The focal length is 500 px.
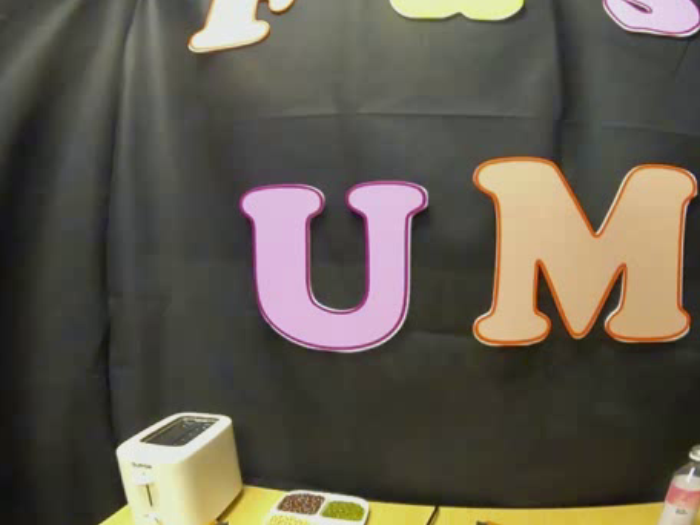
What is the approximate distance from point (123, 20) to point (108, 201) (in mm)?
495

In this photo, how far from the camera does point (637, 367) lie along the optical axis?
2.114 ft

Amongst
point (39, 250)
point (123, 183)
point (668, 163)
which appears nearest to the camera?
point (668, 163)

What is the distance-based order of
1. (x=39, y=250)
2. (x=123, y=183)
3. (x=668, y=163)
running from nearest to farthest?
(x=668, y=163), (x=39, y=250), (x=123, y=183)

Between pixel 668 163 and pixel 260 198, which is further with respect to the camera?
pixel 260 198

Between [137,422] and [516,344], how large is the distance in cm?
69.9

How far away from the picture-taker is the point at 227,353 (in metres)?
0.812

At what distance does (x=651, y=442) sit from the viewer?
2.111 feet

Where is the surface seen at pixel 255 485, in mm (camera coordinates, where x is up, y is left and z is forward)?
(-454, 174, 790)

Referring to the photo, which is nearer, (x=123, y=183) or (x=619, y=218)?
(x=619, y=218)

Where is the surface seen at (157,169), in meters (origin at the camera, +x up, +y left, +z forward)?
(0.203, 0.356, 0.852)

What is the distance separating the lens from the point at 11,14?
0.674 metres

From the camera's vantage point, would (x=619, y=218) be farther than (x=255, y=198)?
No

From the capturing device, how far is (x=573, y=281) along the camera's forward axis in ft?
2.158

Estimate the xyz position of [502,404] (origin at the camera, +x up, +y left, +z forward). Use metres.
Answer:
(-0.244, -0.236, 0.698)

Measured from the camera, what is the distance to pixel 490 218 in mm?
695

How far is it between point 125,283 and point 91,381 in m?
0.219

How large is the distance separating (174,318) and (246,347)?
0.502 feet

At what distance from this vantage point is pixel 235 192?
31.86 inches

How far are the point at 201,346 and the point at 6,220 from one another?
0.436 metres

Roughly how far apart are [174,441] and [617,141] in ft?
2.731

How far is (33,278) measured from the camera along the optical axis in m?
0.728

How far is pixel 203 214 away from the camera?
82.5 centimetres
